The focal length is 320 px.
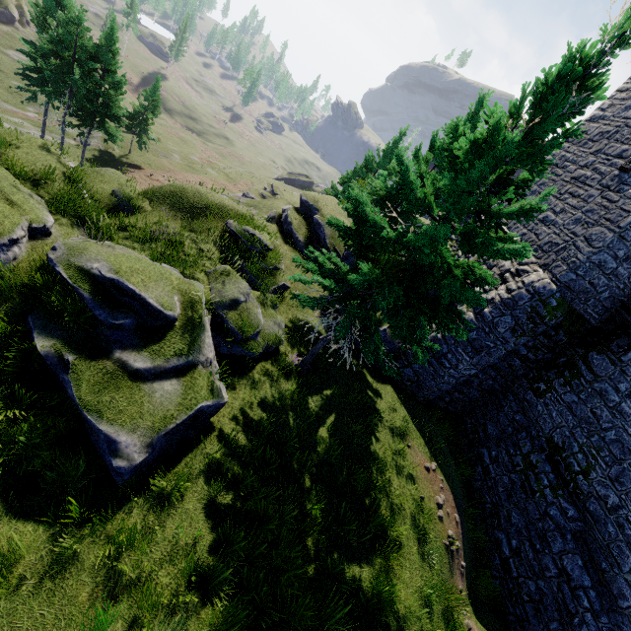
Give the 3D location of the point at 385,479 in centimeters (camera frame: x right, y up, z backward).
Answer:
(242, -571, -1097)

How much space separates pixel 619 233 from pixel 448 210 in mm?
10087

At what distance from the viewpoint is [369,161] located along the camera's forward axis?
31578 mm

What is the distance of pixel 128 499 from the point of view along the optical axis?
23.6ft

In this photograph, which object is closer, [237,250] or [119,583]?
[119,583]

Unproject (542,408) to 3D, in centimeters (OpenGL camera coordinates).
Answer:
(1078, -442, -1496)

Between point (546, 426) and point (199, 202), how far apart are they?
19.9 meters

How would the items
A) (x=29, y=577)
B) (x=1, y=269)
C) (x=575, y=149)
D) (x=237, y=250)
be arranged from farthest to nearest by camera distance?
(x=575, y=149) → (x=237, y=250) → (x=1, y=269) → (x=29, y=577)

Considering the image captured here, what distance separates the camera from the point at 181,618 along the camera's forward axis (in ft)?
19.8

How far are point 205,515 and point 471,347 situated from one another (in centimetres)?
1254

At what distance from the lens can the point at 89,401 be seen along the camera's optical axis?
6.98 meters

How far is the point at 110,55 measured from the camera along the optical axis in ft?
87.0

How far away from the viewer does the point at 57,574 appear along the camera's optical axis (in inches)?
229

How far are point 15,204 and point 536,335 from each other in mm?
19865

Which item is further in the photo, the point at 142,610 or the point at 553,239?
the point at 553,239

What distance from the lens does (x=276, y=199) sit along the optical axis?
1825 inches

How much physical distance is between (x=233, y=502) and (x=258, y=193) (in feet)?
146

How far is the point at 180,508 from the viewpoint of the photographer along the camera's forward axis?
746 centimetres

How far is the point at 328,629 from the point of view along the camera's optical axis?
6.94m

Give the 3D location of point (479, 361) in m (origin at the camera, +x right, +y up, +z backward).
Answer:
(7.66, -2.14, -14.73)

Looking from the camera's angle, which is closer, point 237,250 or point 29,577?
point 29,577

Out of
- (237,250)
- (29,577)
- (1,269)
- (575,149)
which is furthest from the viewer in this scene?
(575,149)

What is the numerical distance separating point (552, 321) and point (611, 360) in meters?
2.87
